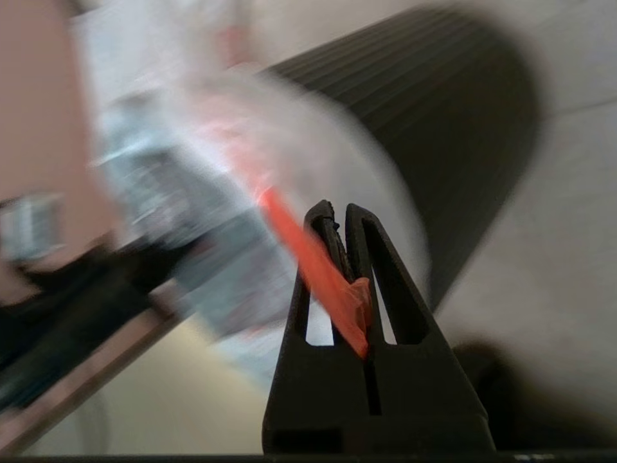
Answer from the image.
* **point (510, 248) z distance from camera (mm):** 423
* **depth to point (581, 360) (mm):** 448
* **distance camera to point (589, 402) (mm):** 473
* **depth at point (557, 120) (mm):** 335
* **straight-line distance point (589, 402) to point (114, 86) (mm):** 726
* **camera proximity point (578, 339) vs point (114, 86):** point (578, 339)
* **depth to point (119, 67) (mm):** 555
